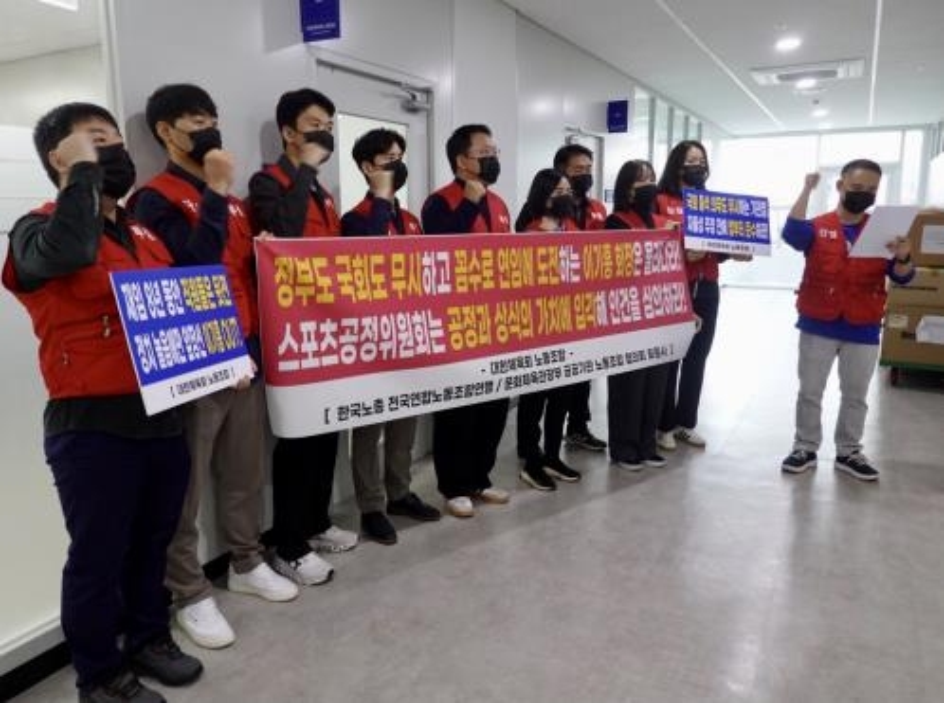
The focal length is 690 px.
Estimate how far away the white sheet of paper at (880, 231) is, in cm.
295.3
